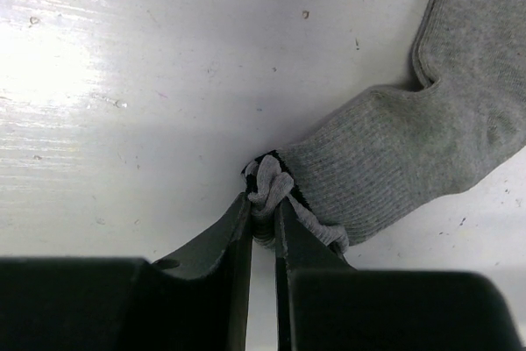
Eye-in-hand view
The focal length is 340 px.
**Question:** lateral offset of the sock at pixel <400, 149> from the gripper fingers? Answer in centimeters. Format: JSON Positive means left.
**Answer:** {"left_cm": -6.3}

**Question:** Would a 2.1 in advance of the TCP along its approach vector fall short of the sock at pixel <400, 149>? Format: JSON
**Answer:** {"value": false}

